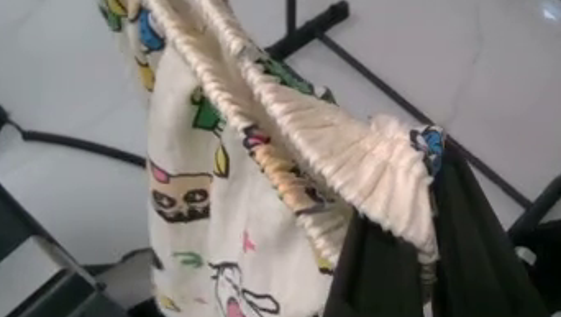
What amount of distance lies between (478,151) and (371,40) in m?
0.412

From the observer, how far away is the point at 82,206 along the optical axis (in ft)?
3.785

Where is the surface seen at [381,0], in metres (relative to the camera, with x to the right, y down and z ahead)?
(0.282, -0.440, 1.464)

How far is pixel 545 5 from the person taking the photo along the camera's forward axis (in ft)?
4.791

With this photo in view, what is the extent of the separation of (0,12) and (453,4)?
116.6cm

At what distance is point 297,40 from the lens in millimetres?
1345

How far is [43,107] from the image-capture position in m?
1.273

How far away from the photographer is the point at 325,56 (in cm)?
135.3

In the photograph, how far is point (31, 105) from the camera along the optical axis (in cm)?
127.3

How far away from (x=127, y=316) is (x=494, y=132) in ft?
3.214

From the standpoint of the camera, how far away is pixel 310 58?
1.351m

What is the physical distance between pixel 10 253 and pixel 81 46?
88.4cm

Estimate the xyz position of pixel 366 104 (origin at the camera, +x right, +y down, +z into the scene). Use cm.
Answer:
(21.0, -13.1, 128.0)

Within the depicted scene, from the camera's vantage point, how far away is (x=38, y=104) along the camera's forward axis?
50.25 inches

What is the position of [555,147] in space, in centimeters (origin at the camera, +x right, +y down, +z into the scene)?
(67.2, -2.9, 122.0)

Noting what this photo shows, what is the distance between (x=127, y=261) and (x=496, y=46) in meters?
1.077

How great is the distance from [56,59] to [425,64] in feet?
2.932

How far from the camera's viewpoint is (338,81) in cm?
131.5
